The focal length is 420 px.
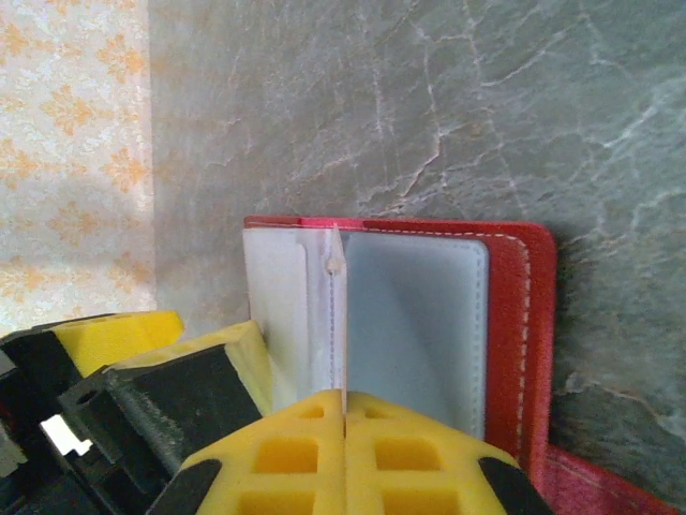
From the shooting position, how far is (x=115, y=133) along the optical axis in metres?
0.553

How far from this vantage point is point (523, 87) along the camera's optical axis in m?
0.080

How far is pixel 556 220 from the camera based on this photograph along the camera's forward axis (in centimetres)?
7.5

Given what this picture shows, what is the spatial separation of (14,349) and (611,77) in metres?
0.244

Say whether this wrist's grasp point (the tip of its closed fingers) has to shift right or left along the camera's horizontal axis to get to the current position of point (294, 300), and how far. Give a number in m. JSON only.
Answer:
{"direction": "left", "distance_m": 0.020}

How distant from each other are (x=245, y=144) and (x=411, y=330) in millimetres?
162

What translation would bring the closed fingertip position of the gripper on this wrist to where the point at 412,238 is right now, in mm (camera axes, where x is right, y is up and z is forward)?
(15, 39, 4)

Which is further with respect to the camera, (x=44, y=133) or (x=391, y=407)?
(x=44, y=133)

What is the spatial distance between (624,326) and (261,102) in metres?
0.179

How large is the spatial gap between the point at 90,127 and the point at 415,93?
0.569 metres

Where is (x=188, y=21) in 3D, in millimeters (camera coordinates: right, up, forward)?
(-127, 184, 330)

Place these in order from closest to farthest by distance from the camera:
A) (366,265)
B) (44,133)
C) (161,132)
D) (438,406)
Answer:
(438,406)
(366,265)
(161,132)
(44,133)

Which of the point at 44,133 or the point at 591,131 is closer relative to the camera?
the point at 591,131

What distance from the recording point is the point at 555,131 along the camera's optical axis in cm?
7.5

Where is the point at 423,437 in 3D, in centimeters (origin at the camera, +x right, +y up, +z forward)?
(1.3, -3.1, 7.1)

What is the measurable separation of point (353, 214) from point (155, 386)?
0.081 meters

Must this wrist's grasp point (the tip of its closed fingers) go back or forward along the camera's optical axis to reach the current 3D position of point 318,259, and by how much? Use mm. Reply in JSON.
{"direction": "forward", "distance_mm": 43}

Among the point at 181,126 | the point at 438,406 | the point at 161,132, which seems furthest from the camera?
the point at 161,132

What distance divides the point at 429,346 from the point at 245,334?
0.091 meters

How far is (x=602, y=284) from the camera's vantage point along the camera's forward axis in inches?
2.72

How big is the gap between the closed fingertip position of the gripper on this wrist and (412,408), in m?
0.016

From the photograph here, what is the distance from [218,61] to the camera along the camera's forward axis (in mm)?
259

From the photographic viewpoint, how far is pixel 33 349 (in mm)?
197

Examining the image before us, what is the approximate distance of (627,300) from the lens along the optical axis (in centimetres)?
6.6

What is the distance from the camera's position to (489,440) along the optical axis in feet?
0.260

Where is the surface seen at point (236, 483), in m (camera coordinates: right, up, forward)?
(-0.016, -0.032, 0.058)

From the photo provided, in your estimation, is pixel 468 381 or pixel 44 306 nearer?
pixel 468 381
